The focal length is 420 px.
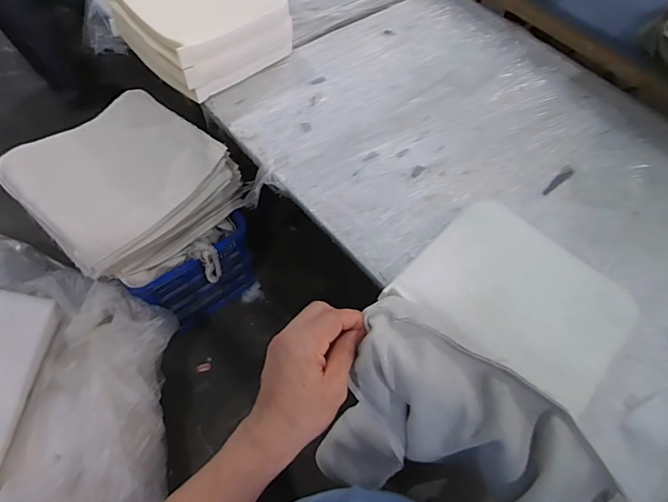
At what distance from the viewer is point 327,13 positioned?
162.8 centimetres

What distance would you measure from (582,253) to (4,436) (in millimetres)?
1600

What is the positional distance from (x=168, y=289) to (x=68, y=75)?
1432 millimetres

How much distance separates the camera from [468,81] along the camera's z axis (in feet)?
4.537

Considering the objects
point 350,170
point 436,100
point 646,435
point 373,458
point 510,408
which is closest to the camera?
point 510,408

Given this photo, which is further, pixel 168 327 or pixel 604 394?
pixel 168 327

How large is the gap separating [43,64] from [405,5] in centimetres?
170.4

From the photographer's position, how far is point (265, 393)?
367 millimetres

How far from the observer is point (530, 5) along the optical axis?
1.558m

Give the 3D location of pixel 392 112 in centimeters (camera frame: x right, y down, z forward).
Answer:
(18.6, -43.7, 132.8)

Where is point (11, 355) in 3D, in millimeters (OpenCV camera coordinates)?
(-895, 289, 1160)

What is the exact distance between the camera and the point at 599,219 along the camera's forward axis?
1163 millimetres

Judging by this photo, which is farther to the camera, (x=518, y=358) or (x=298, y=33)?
(x=298, y=33)

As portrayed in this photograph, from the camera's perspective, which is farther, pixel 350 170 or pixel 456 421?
pixel 350 170

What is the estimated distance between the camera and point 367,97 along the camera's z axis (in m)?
1.354

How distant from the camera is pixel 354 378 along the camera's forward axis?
1.407 feet

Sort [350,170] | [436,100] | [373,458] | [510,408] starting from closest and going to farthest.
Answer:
[510,408], [373,458], [350,170], [436,100]

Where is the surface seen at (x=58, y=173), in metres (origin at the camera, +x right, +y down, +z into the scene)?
(-0.764, -0.214, 1.162)

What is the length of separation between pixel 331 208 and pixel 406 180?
0.237m

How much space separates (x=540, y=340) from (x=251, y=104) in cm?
103.9

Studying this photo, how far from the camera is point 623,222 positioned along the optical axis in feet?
3.844

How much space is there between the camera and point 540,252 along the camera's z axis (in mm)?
984

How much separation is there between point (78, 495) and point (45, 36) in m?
1.904
